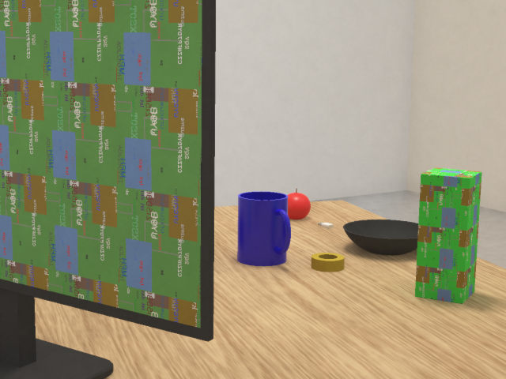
[request] How much is the distance from the mug at (262, 228) to point (61, 278)? Roughly is fine. Tell me briefly.
[reply] The mug at (262, 228) and point (61, 278) sit about 0.6 metres from each other.
[request] How much is the distance from point (377, 39) to the bowl at (385, 232)? Roughly is fine. Tell me briefly.
[reply] Point (377, 39) and the bowl at (385, 232) sit about 4.0 metres from each other.
[request] How much is the distance from the box at (447, 234) to point (111, 201)? Roughly is fine. Tell me briefly.
[reply] The box at (447, 234) and point (111, 201) sit about 0.6 metres from each other.
[request] How much is the distance from point (470, 237) to point (247, 127)? Roughly is fine. Tell me briefly.
[reply] Point (470, 237) and point (247, 127) sit about 3.8 metres from each other.
[request] How much is the distance from point (171, 323) to point (345, 30)? Roughly is fine. Tell me briefly.
[reply] Point (171, 323) and point (345, 30) sit about 4.6 metres from each other.
